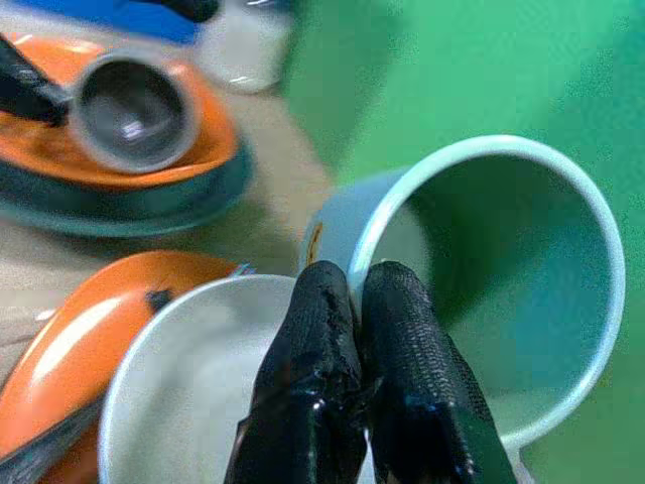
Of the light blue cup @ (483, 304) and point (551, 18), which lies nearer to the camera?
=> the light blue cup @ (483, 304)
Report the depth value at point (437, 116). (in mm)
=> approximately 336 millimetres
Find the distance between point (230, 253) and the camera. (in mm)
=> approximately 325 millimetres
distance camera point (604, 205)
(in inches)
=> approximately 4 inches
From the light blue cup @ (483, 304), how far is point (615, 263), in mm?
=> approximately 53 millimetres
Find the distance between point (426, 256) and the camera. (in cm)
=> approximately 17 centimetres
